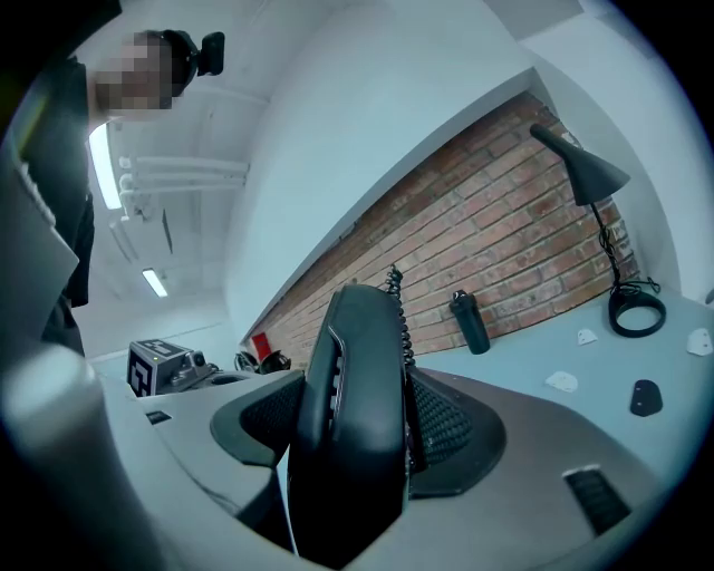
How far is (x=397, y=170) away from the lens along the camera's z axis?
504 mm

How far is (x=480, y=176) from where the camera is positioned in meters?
0.422

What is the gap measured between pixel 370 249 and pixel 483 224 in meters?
0.469

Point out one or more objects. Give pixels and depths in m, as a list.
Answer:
- telephone (350, 424): 0.071 m

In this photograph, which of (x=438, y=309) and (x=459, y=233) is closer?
(x=459, y=233)

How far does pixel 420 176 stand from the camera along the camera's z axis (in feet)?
1.816

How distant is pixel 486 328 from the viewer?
0.495m

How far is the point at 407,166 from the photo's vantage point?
504 mm

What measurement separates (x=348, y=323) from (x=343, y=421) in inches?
2.19

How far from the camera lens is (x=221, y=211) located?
1.999 m

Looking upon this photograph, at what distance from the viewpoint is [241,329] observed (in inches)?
107.72

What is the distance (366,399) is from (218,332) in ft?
16.744

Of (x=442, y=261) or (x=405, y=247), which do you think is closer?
(x=442, y=261)

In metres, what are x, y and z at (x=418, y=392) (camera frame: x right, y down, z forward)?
(0.033, 0.057, 0.077)

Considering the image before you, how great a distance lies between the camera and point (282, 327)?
1.653m

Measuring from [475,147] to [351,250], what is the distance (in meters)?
0.679

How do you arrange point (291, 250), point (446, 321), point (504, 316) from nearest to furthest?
point (504, 316) → point (446, 321) → point (291, 250)

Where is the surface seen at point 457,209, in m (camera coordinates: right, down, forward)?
(0.349, -0.258, 0.497)
